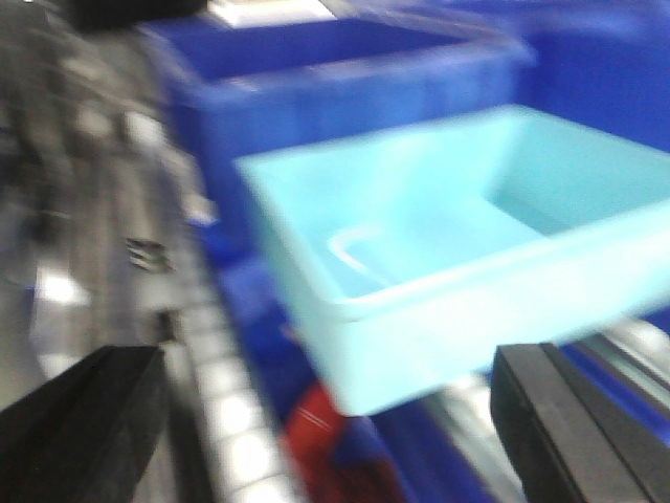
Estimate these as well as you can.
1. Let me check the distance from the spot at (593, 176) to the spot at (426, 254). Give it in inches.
They're about 7 inches apart.
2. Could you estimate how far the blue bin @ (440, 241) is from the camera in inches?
It's about 20 inches away.
